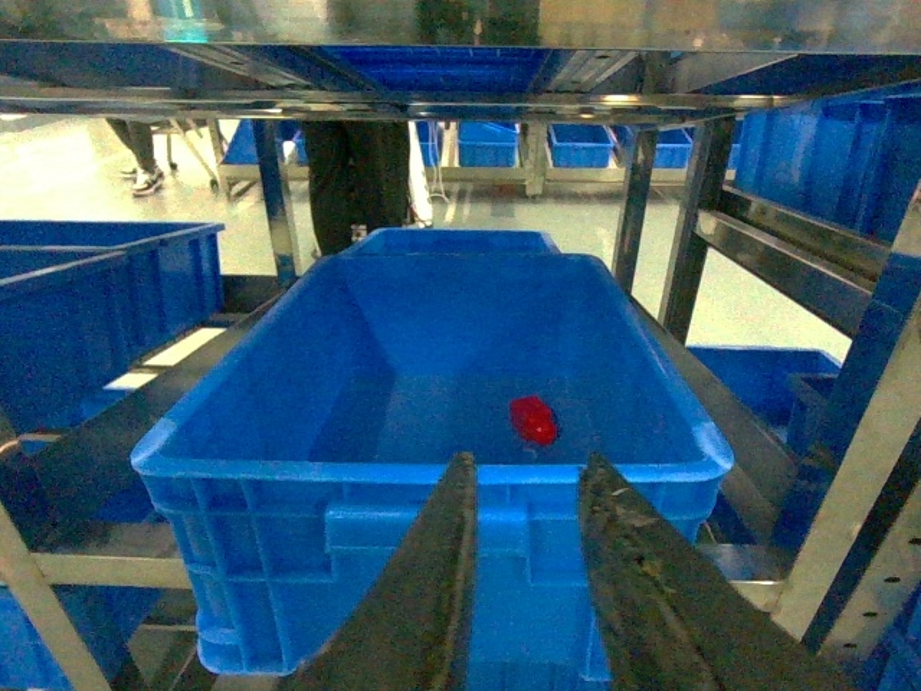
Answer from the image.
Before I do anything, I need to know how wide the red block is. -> 4.6 cm.
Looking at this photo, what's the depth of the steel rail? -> 75.8 cm.
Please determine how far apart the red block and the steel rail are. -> 42.5 cm.
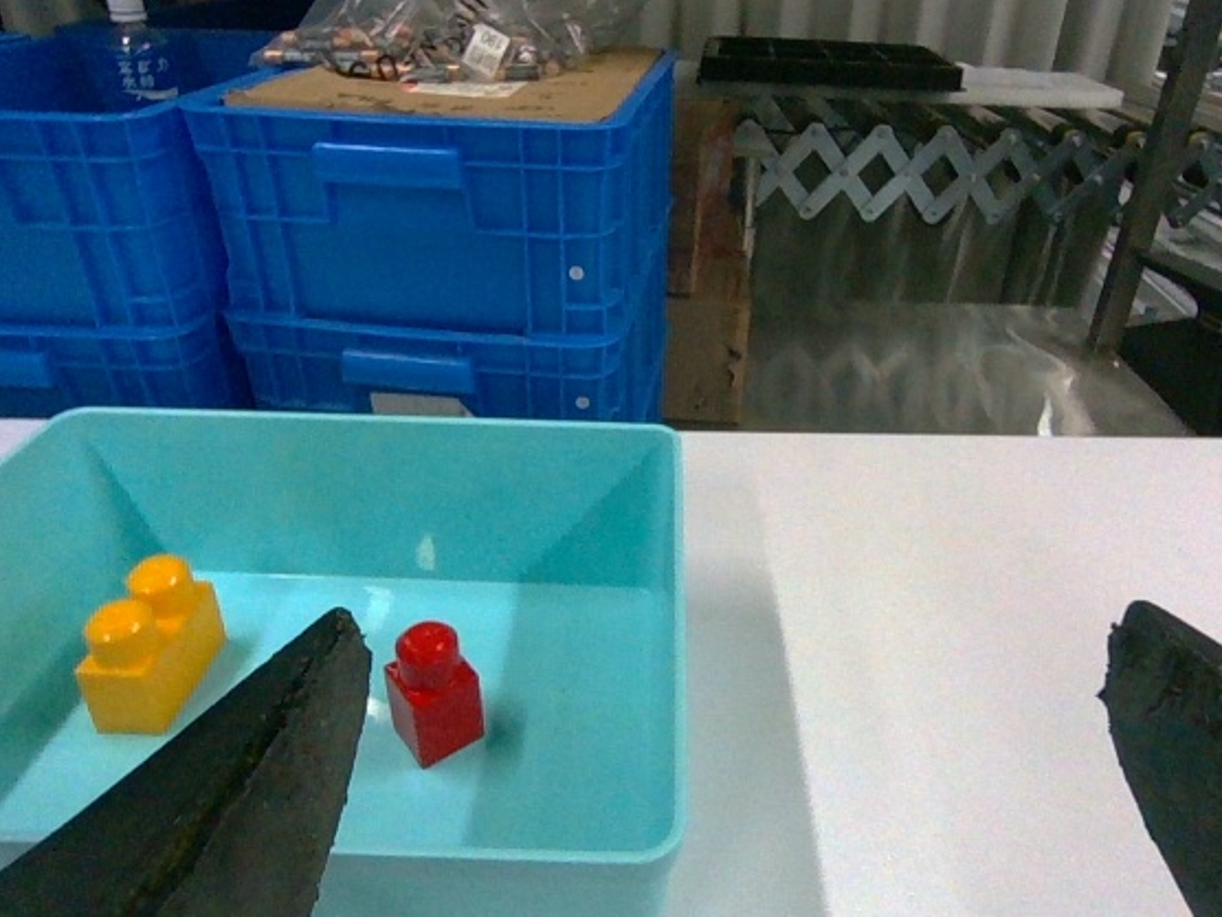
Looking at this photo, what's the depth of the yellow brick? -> 38.0 cm.
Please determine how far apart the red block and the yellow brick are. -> 12.5 cm.
